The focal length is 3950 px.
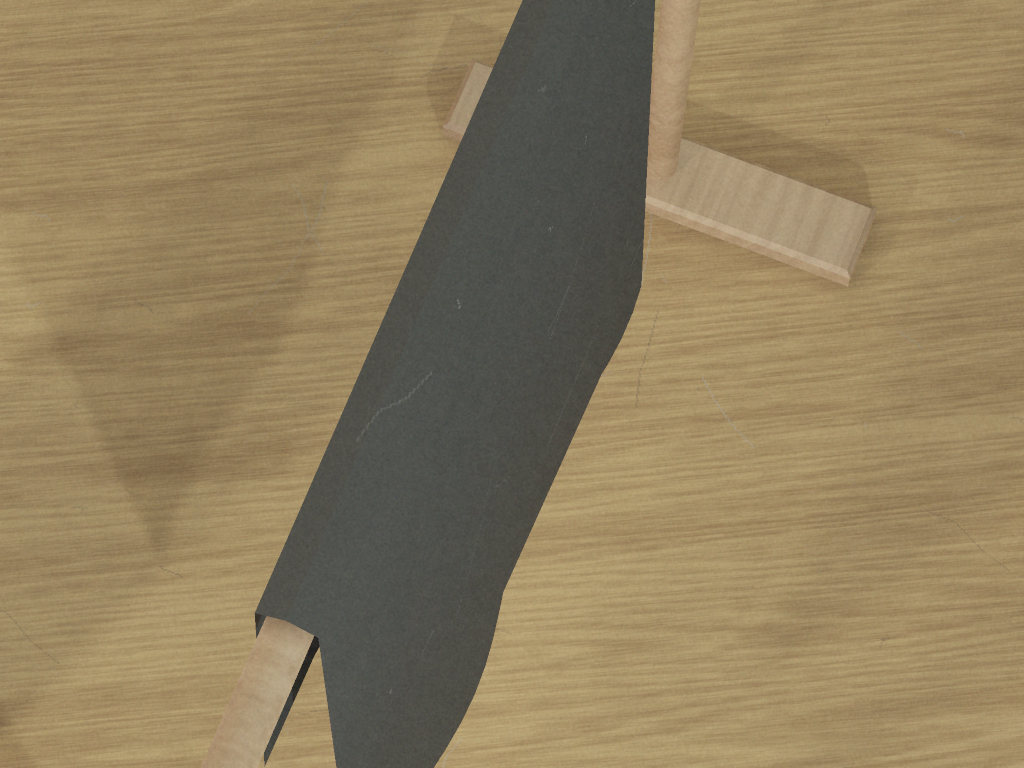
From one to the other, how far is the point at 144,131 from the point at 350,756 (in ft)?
1.359

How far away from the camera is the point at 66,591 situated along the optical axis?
1.406 meters

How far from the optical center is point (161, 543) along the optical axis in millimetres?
1412

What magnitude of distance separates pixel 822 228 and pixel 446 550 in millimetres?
356

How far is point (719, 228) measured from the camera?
4.742 ft

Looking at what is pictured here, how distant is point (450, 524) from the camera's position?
112.0 centimetres

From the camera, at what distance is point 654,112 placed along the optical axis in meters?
1.396

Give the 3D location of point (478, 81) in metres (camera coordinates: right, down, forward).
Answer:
(-0.012, -0.112, 1.462)

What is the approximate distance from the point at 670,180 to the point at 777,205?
40 millimetres

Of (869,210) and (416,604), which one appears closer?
(416,604)

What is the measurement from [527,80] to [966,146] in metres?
0.476

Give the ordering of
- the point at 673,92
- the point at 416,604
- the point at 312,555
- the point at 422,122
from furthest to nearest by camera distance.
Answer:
the point at 422,122 → the point at 673,92 → the point at 416,604 → the point at 312,555

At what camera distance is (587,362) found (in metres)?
1.289

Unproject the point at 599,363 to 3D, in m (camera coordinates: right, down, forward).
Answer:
(0.029, -0.007, 1.322)

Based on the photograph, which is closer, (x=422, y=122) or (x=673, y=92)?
(x=673, y=92)

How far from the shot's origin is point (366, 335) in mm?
1440

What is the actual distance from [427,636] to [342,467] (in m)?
0.187

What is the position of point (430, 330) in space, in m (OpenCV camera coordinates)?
(-0.021, -0.014, 1.000)

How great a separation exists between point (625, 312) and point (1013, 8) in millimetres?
248

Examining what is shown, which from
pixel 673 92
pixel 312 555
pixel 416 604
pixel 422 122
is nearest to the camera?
pixel 312 555

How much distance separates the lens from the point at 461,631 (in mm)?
1220

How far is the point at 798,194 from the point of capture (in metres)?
1.449
